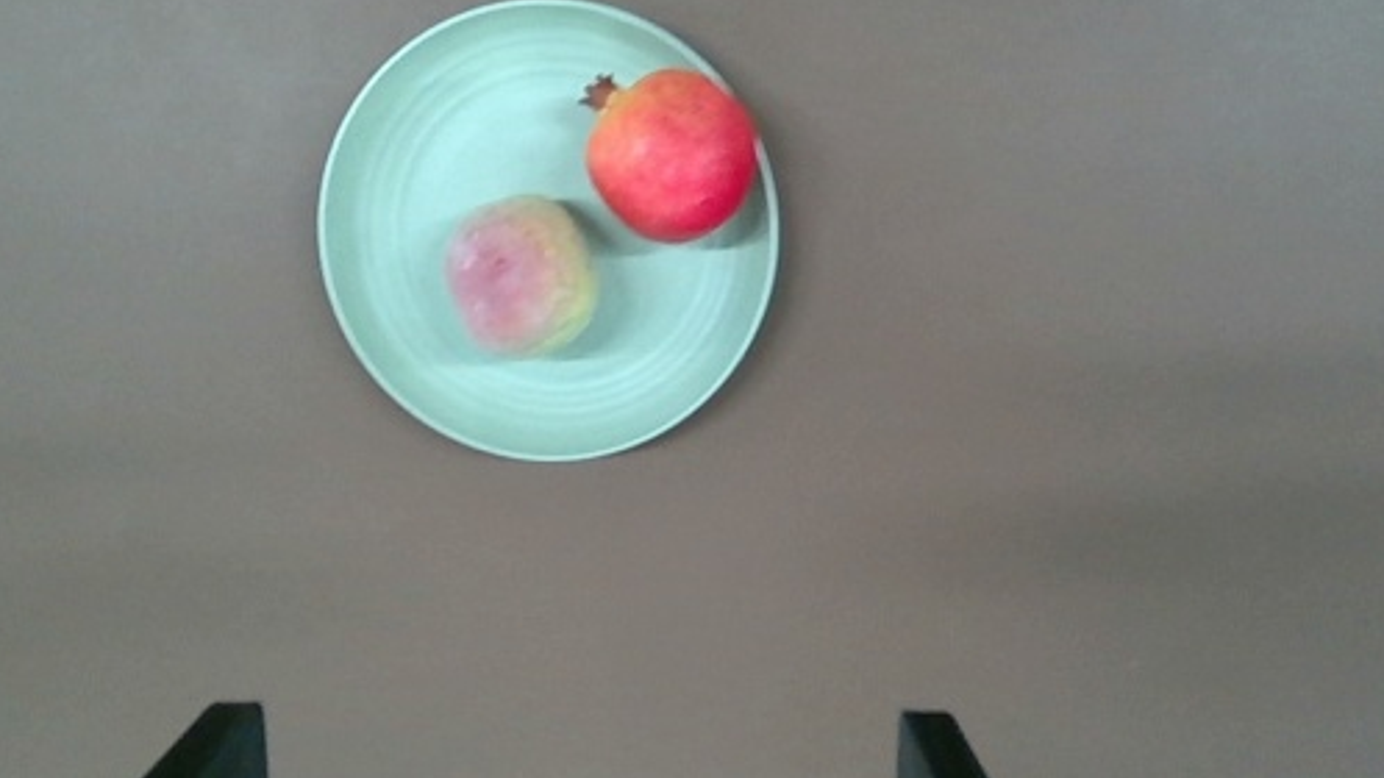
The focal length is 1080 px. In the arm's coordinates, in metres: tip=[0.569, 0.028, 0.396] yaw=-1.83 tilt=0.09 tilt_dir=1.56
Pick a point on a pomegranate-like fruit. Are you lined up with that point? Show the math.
Pomegranate-like fruit: pixel (671, 143)
Spot straight below the gripper: (702, 355)
Gap right in the image ~ -0.010 m
Gap up in the image ~ 0.103 m
Image right, in the arm's axes = (cos(yaw), sin(yaw)) = (cos(-1.83), sin(-1.83)) = (-0.256, -0.967)
Image up, in the arm's axes = (-sin(yaw), cos(yaw)) = (0.967, -0.256)
Move = gap right * image right + gap up * image up = -0.010 * (-0.256, -0.967) + 0.103 * (0.967, -0.256) = (0.102, -0.017) m
Target = tip + move = (0.569, 0.028) + (0.102, -0.017) = (0.671, 0.011) m
Length of the move = sqrt(0.102**2 + (-0.017)**2) = 0.103 m
Lined up (within 0.02 m)? 0.103 >= 0.02, so no
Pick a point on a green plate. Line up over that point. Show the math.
Green plate: pixel (473, 118)
Spot straight below the gripper: (702, 355)
Gap right in the image ~ -0.115 m
Gap up in the image ~ 0.121 m
Image right, in the arm's axes = (cos(yaw), sin(yaw)) = (cos(-1.83), sin(-1.83)) = (-0.256, -0.967)
Image up, in the arm's axes = (-sin(yaw), cos(yaw)) = (0.967, -0.256)
Move = gap right * image right + gap up * image up = -0.115 * (-0.256, -0.967) + 0.121 * (0.967, -0.256) = (0.146, 0.080) m
Target = tip + move = (0.569, 0.028) + (0.146, 0.080) = (0.715, 0.108) m
Length of the move = sqrt(0.146**2 + 0.080**2) = 0.166 m
Lined up to begin with (within 0.02 m)? 0.166 >= 0.02, so no
